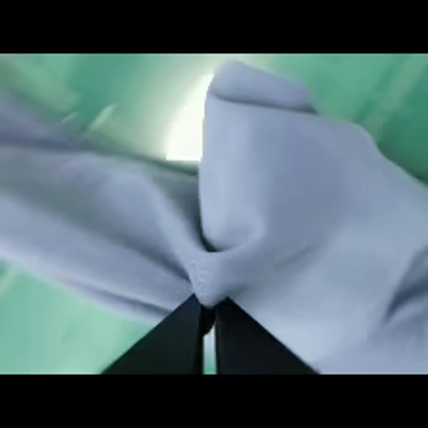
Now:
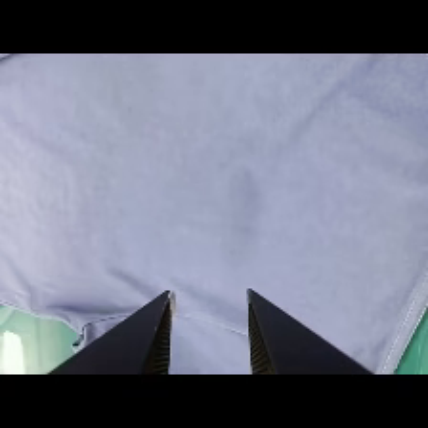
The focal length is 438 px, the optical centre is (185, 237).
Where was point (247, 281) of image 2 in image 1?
out of view
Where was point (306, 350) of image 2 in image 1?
on the gripper
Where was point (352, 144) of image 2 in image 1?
out of view
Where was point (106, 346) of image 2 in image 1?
on the gripper
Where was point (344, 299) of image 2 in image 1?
out of view
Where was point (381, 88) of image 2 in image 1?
out of view
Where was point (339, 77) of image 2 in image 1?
out of view
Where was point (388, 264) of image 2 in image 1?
out of view
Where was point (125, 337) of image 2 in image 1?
on the gripper
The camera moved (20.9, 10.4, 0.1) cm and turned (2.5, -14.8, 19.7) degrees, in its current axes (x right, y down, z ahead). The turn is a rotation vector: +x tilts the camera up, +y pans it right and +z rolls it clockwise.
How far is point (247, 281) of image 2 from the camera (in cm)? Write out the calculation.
Same point in image 1: out of view, so can't triangulate
Depth by eye: about 33.5 cm
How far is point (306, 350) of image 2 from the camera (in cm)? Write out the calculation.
Same point in image 1: it moves with the camera, so can't triangulate
Depth by eye: about 11.3 cm
